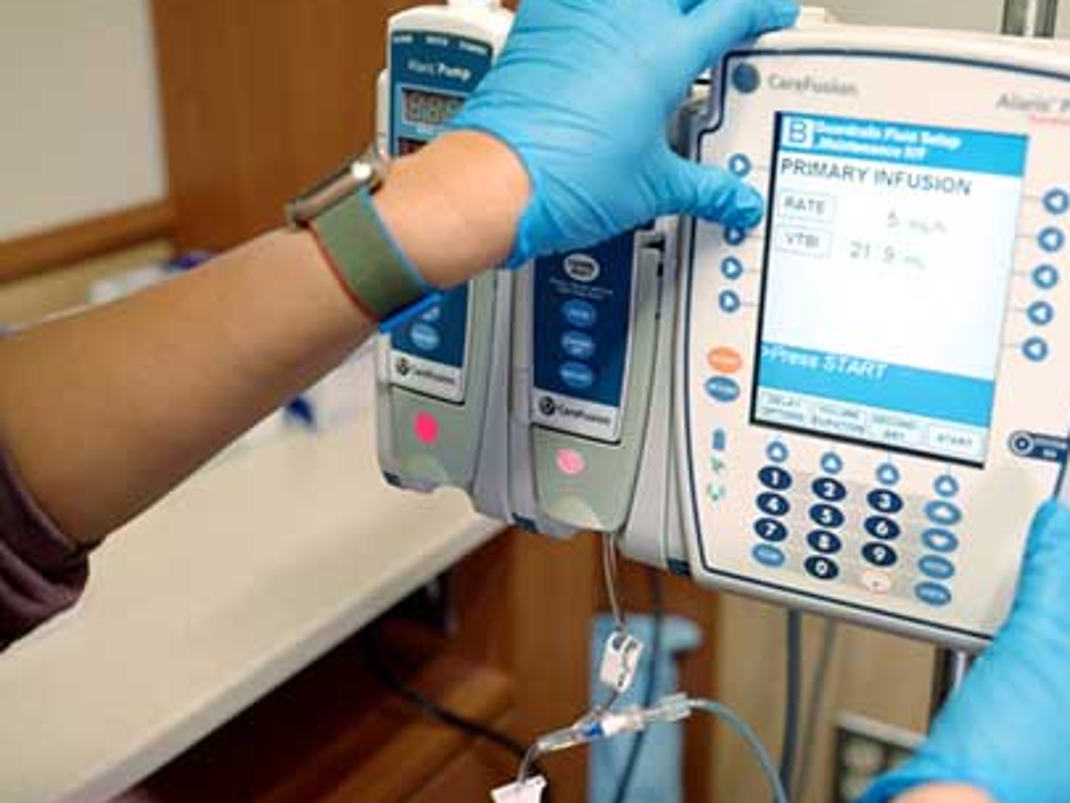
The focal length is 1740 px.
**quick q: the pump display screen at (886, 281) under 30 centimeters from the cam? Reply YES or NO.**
NO.

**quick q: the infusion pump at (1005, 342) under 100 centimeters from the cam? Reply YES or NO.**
YES.

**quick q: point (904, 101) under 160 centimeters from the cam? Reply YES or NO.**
YES.

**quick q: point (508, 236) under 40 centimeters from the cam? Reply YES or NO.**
NO.

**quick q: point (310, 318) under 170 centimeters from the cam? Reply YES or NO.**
YES.

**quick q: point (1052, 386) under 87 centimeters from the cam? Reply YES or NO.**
YES.

